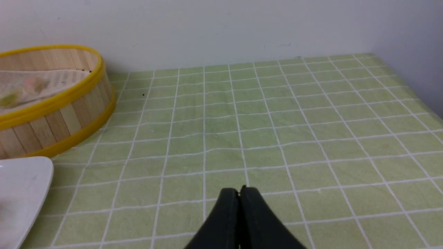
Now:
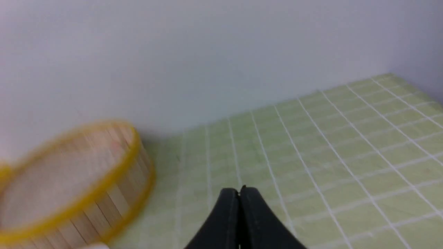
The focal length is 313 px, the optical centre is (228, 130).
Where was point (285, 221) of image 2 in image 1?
[240, 168]
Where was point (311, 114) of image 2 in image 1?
[288, 78]
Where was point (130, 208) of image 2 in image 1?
[82, 130]
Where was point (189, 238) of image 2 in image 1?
[139, 169]
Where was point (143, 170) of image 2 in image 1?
[103, 96]
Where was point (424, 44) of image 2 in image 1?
[411, 34]
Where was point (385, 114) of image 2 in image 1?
[359, 90]
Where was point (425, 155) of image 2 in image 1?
[388, 132]
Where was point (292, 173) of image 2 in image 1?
[257, 127]
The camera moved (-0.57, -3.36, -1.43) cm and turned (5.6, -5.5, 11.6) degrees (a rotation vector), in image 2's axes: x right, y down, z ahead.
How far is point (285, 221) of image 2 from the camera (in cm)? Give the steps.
In image 1: (240, 168)
Lens distortion: small
Without the rotation = (240, 168) rotated by (-5.6, 5.5, -11.6) degrees = (281, 193)
Parallax in y = 193 − 221 = -28 px
Pixels from centre = 193 − 130 = 63 px
Depth = (focal length × move down − pixels from centre × move ahead) / parallax = (313 × (-3.36) − 63 × (-1.43)) / (-28) = (-1051.68 − (-90.09)) / (-28) = -961.59 / (-28) = 34.3 cm
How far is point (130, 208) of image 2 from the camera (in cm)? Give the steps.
In image 1: (82, 130)
Lens distortion: small
Without the rotation = (82, 130) rotated by (-5.6, 5.5, -11.6) degrees = (122, 186)
Parallax in y = 186 − 208 = -22 px
Pixels from centre = 186 − 130 = 56 px
Depth = (focal length × move down − pixels from centre × move ahead) / parallax = (313 × (-3.36) − 56 × (-1.43)) / (-22) = (-1051.68 − (-80.08)) / (-22) = -971.6 / (-22) = 44.2 cm
